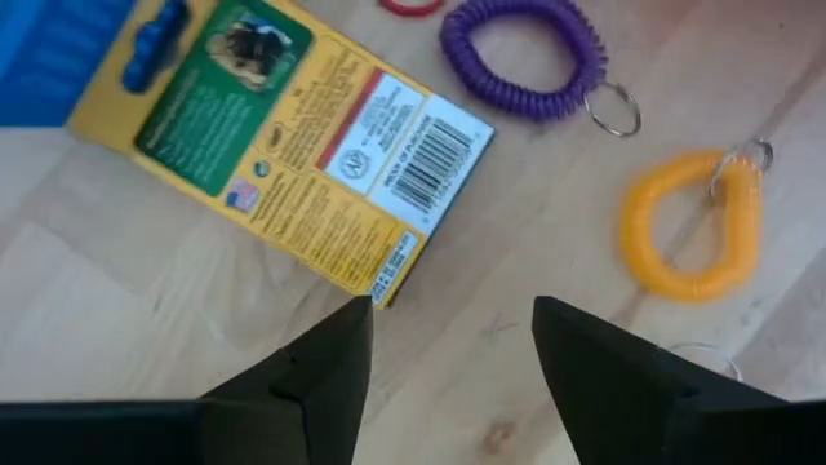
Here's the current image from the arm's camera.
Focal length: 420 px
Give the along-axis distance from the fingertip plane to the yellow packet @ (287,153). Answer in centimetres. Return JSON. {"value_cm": 3.8}
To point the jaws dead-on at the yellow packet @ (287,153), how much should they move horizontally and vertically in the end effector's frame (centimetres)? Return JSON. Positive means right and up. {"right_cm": -5.2, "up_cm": 3.5}
